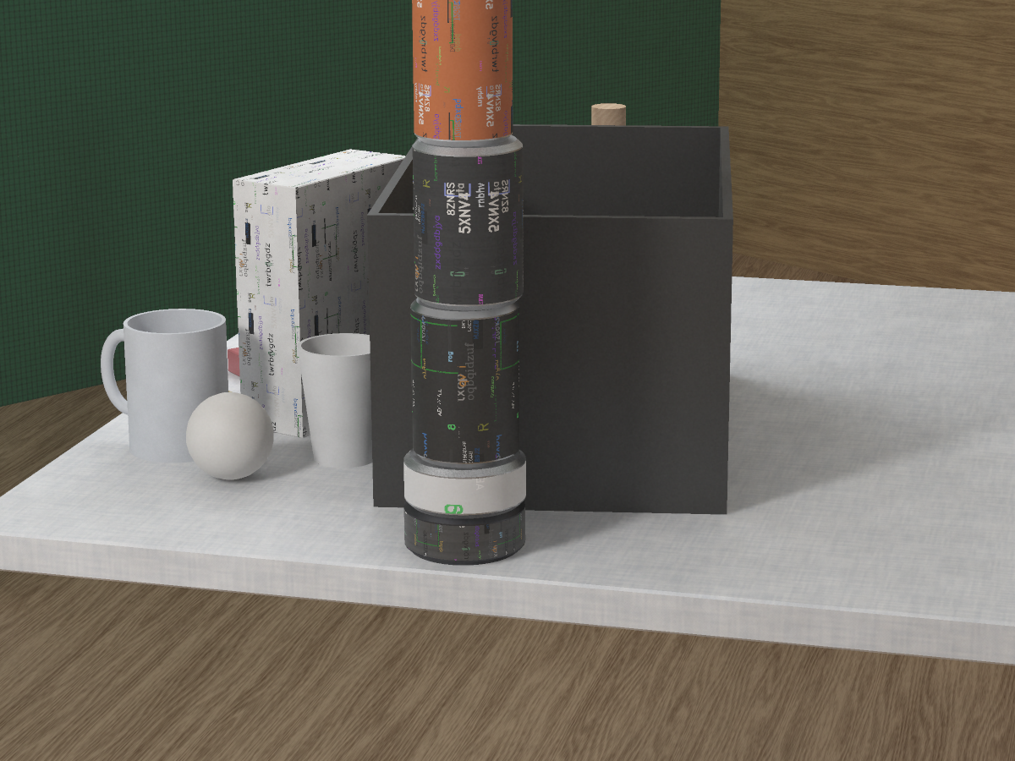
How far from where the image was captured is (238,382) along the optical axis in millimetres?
2089

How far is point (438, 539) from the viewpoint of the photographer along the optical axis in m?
1.64

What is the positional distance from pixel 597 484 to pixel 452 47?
365 mm

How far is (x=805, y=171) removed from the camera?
5870 millimetres

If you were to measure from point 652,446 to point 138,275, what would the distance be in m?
3.36

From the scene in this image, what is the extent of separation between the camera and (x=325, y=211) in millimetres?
1910

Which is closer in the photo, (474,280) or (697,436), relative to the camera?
(474,280)

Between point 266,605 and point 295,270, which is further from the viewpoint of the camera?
point 266,605

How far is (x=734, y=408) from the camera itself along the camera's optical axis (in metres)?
2.00

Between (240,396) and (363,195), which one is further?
(363,195)

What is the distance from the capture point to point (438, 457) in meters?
1.63

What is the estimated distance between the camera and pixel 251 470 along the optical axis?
1.81 meters

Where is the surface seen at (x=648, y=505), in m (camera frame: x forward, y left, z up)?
(1.748, -0.103, -0.091)

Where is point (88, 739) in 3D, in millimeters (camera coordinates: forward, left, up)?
(3268, 573, -491)

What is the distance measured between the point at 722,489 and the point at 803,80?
13.766ft

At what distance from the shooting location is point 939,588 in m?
1.60

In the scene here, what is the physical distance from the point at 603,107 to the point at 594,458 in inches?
17.60
